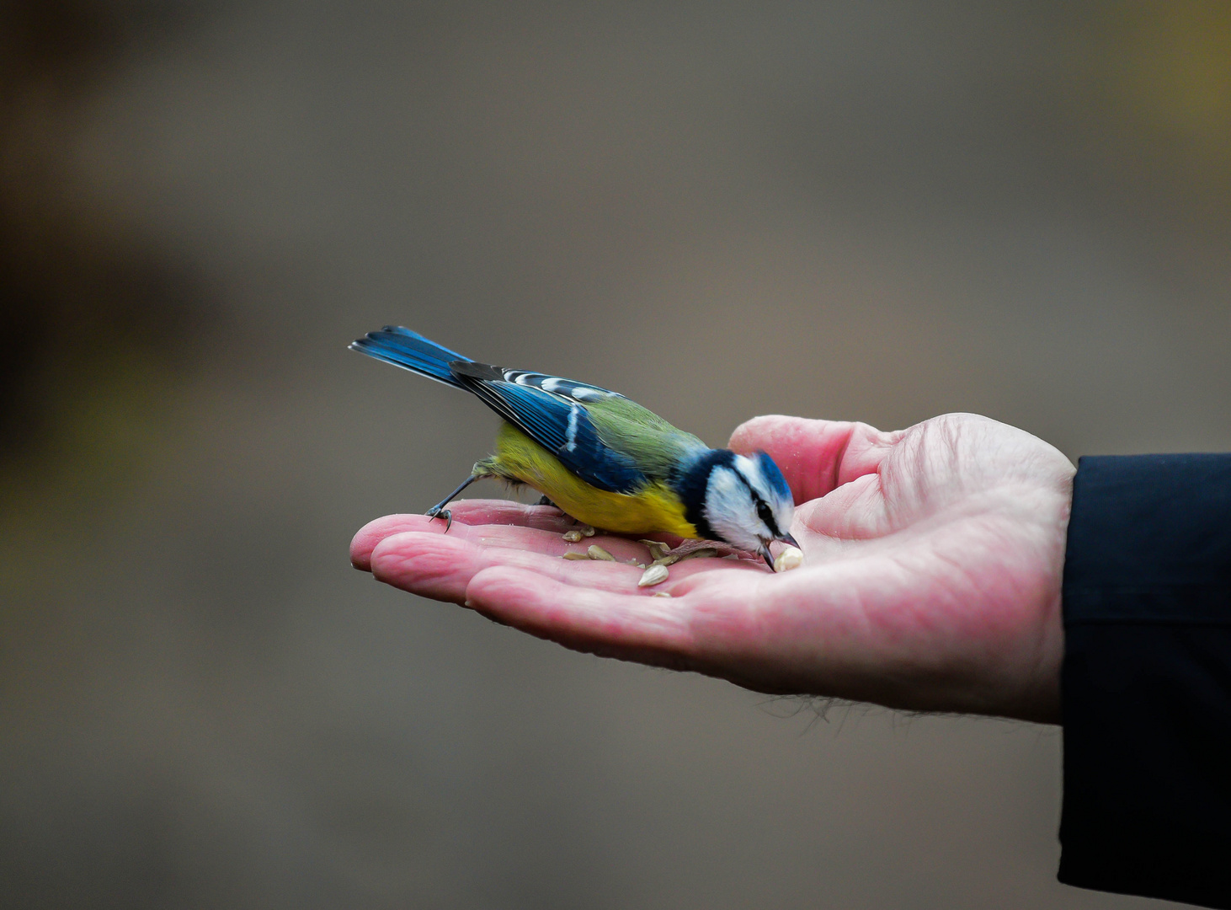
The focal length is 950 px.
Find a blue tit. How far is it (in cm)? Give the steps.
Pixel: (606, 452)
Endpoints: (351, 345), (794, 541)
Span in the image = sqrt((794 - 351)^2 + (541 - 345)^2) = 484 px
Real span ≈ 11.5 cm
Distance = focal length * real span / span in the image = 950 * 11.5 / 484 = 22.6 cm
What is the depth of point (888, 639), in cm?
16.6
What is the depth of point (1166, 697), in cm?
14.2
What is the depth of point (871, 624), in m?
0.167
